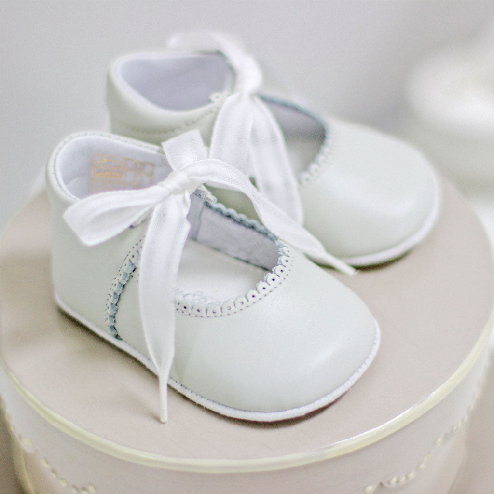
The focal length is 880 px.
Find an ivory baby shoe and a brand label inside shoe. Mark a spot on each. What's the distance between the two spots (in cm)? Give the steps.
Ivory baby shoe: at (280, 146), depth ≈ 25.3 cm
Brand label inside shoe: at (119, 173), depth ≈ 23.8 cm
Gap across the image ≈ 4.5 cm
Depth gap = 25.3 - 23.8 = 1.5 cm
Straight-line distance = sqrt(gap across the image^2 + depth gap^2) = sqrt(4.5^2 + 1.5^2) = 4.7 cm
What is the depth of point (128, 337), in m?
0.222
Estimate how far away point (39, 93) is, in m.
0.320
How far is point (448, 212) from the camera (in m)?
0.277
